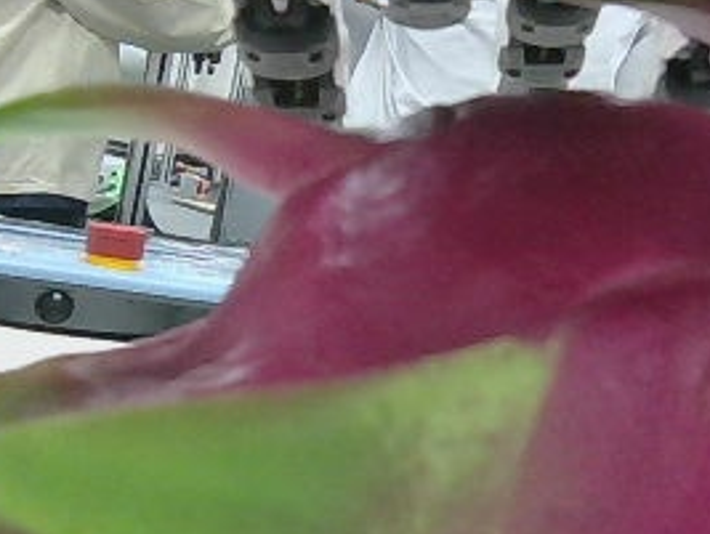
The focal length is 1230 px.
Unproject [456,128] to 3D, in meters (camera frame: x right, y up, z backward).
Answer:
(0.009, 0.013, -0.111)

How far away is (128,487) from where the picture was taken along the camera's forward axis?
3.64 inches

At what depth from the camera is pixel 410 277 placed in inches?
4.00

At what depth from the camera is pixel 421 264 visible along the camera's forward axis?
0.102m

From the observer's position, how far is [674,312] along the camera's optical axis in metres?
0.093

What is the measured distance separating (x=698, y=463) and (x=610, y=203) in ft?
0.072

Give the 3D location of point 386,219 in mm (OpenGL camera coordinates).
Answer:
(3, 4, -106)

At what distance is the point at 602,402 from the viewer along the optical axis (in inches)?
3.62

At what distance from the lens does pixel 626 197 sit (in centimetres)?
9.9

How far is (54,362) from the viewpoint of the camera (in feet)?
0.386

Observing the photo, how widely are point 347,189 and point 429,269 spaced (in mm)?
15

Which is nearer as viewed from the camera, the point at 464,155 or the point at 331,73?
the point at 464,155

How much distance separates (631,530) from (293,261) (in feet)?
0.122

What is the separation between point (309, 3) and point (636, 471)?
0.098m

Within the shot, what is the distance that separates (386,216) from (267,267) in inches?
0.52

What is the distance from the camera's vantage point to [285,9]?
17.5 centimetres

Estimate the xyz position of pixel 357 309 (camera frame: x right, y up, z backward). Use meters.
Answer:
(0.000, -0.004, -0.104)

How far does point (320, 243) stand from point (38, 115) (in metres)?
0.080

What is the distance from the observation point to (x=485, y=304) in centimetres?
9.7

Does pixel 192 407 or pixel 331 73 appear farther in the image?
pixel 331 73
